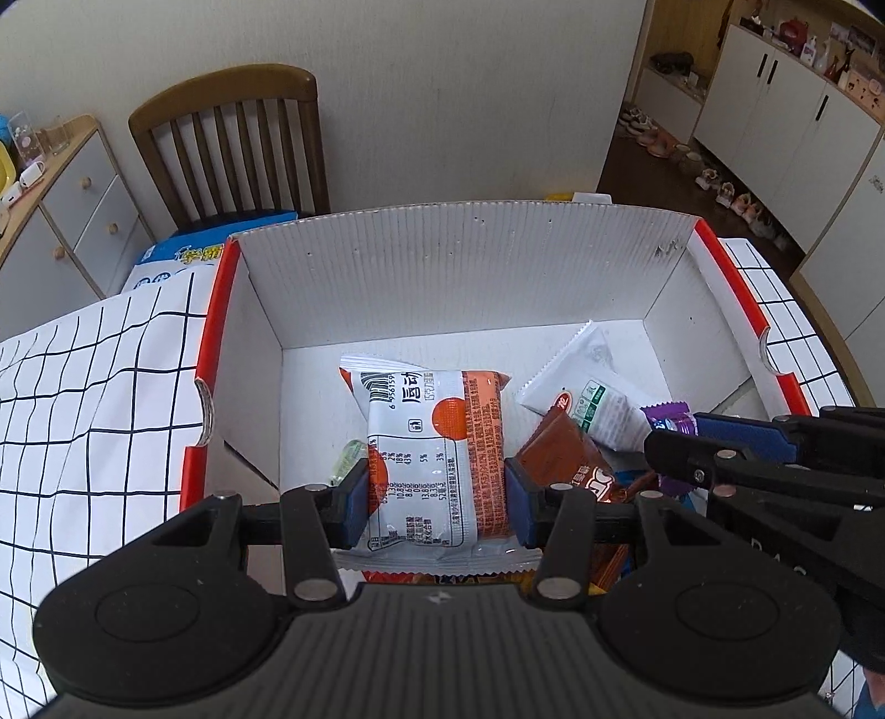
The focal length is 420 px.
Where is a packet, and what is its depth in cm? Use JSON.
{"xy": [437, 503], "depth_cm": 13.3}
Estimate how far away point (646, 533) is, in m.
0.073
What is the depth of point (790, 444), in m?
0.107
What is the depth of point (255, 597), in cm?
5.4
